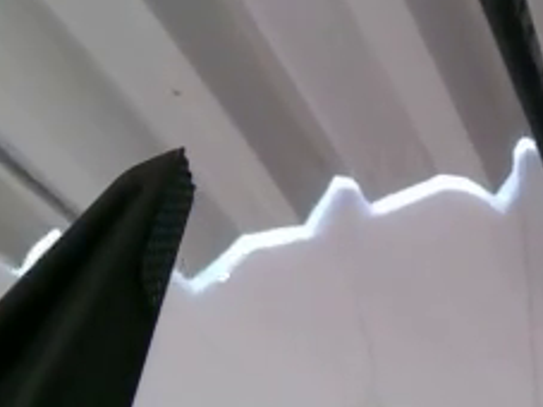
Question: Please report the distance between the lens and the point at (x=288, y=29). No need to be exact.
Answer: 45 inches

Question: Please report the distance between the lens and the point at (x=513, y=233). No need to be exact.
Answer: 48 inches

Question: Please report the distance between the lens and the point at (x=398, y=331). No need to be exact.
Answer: 48 inches

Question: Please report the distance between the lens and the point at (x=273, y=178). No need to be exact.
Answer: 53 inches

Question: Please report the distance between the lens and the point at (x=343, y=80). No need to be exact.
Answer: 47 inches

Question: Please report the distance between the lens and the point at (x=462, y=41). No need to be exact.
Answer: 43 inches

